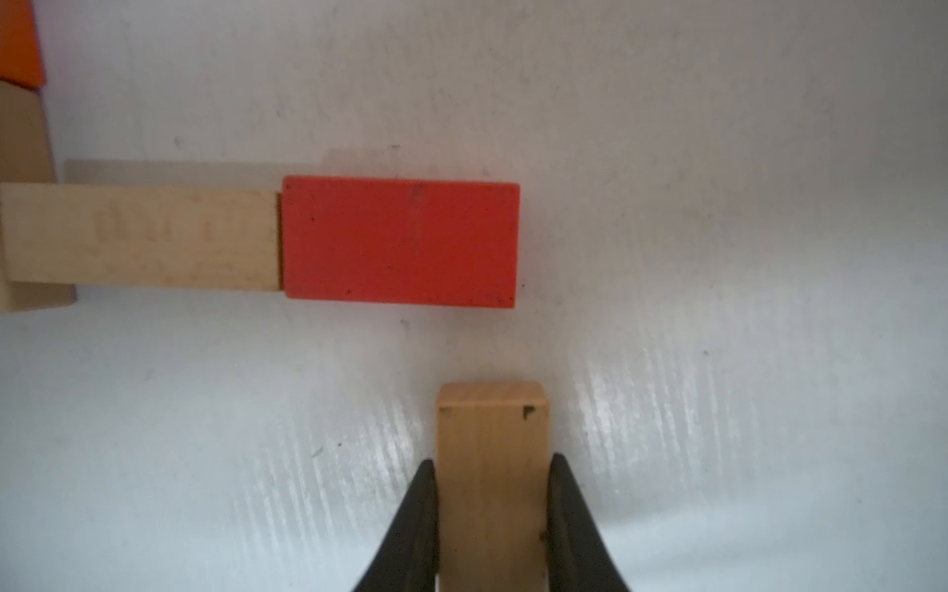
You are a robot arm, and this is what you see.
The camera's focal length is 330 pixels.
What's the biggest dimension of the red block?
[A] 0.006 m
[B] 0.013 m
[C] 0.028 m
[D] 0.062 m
D

